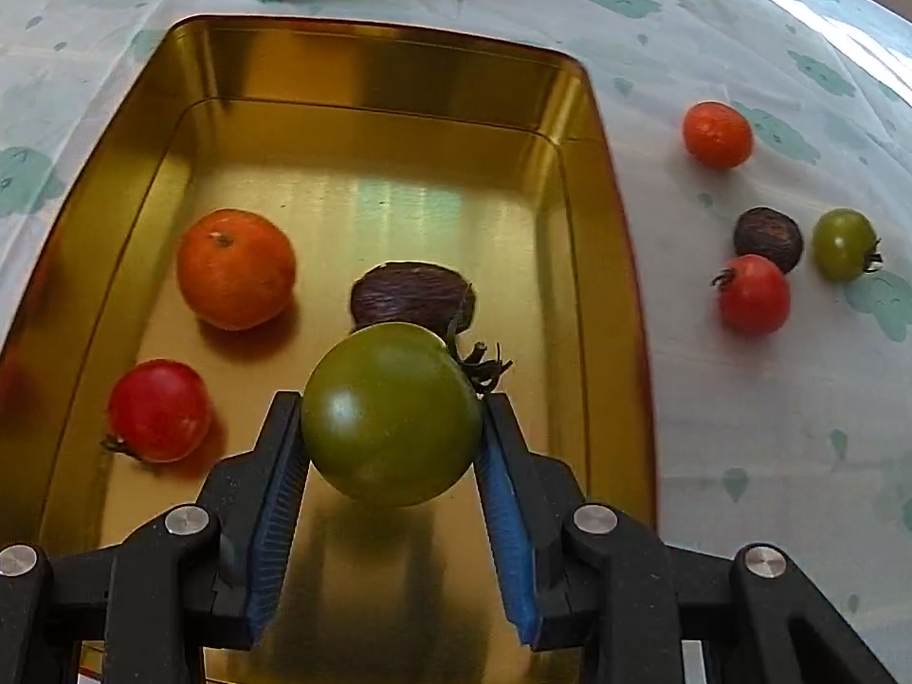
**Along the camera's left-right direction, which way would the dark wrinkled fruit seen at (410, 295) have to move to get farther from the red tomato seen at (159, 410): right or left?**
right

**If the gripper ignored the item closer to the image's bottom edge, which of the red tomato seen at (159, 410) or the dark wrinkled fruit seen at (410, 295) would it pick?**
the dark wrinkled fruit

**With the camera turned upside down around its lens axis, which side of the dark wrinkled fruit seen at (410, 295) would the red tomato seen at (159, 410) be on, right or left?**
right

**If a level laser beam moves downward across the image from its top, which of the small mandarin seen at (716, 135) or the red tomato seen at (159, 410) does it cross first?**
the small mandarin

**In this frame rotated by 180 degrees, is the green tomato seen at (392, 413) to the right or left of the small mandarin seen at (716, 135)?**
right

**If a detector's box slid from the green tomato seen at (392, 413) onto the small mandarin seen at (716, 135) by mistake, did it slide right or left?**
right

